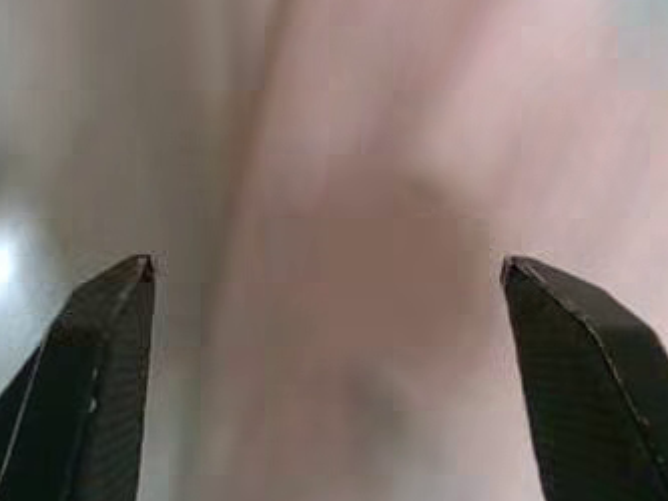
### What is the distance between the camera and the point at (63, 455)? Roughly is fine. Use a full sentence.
The point at (63, 455) appears at a camera distance of 7 centimeters.

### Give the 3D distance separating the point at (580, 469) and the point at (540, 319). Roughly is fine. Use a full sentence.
Taking depth into account, the point at (580, 469) and the point at (540, 319) are 2 centimeters apart.

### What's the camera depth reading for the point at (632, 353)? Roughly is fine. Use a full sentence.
The image puts the point at (632, 353) at a depth of 9 centimeters.

